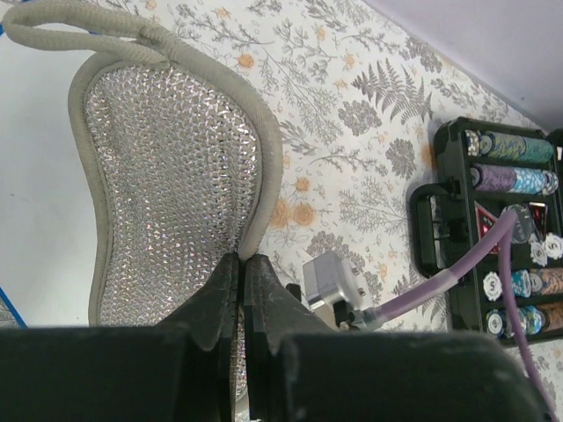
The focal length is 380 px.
the spot at pixel (x=117, y=229) camera range:
142 mm
extra depth of the spot at pixel (x=66, y=235) over the spot at pixel (x=102, y=138):
227 mm
farther target (the spot at pixel (x=205, y=120), the spot at pixel (x=446, y=117)):
the spot at pixel (x=446, y=117)
